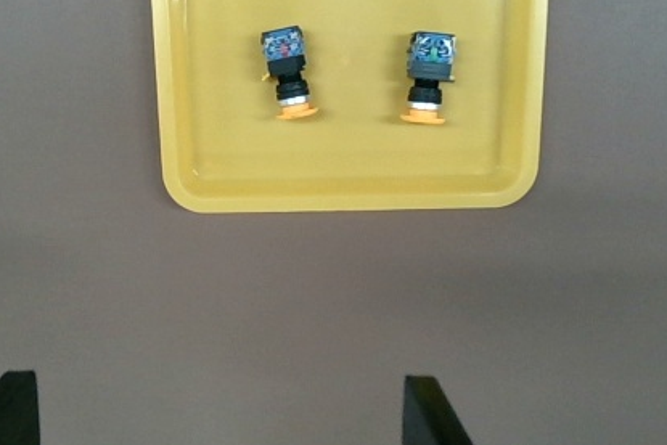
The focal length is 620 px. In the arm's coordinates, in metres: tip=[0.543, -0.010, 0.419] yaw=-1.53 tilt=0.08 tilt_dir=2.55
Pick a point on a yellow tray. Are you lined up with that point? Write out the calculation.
Yellow tray: at (344, 191)
Spot straight below the gripper: (272, 147)
Error right in the picture ~ 0.066 m
Error up in the picture ~ -0.038 m
Picture right, in the arm's axes = (cos(yaw), sin(yaw)) = (cos(-1.53), sin(-1.53)) = (0.041, -0.999)
Picture up, in the arm's axes = (-sin(yaw), cos(yaw)) = (0.999, 0.041)
Move = error right * picture right + error up * picture up = 0.066 * (0.041, -0.999) + (-0.038) * (0.999, 0.041) = (-0.035, -0.067) m
New position = tip + move = (0.543, -0.010) + (-0.035, -0.067) = (0.508, -0.077) m
Length of the move = sqrt((-0.035)**2 + (-0.067)**2) = 0.076 m
Lined up (within 0.02 m)? 0.076 >= 0.02, so no
